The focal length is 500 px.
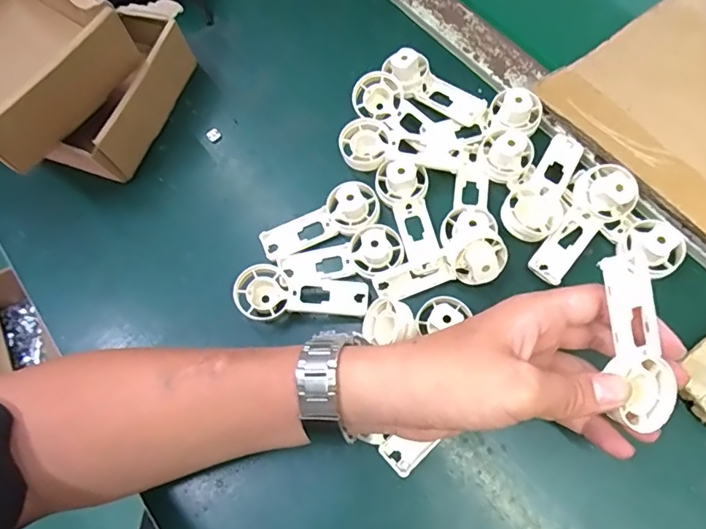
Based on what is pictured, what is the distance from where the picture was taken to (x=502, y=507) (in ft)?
1.033

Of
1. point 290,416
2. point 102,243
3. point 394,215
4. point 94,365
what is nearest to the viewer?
point 290,416

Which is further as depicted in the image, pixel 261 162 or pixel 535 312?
pixel 261 162

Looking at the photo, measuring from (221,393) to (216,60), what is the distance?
323mm

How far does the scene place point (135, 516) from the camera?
51.6 cm

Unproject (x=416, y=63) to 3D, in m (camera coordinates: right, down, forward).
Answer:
(0.051, -0.164, 0.409)

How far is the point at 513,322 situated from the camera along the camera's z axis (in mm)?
255

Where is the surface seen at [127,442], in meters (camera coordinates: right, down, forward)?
(-0.124, 0.098, 0.276)

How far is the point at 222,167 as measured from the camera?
42.5 centimetres

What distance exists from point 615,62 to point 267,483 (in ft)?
1.367

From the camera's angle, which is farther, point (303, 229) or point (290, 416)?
point (303, 229)

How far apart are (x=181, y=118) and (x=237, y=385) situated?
0.883 ft

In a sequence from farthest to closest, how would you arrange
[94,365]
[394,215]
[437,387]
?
[394,215]
[94,365]
[437,387]

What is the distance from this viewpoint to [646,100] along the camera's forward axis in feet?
1.274

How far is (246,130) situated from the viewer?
0.435 metres

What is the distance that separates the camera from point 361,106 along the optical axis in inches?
15.93

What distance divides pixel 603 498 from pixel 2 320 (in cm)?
128.3

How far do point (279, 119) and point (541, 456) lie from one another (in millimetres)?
328

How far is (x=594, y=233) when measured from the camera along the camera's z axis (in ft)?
1.171

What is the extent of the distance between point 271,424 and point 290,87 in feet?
0.950

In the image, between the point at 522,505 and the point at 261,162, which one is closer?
the point at 522,505

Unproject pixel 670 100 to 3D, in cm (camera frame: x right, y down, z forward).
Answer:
(24.4, -12.6, 38.6)

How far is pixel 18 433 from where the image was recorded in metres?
0.277
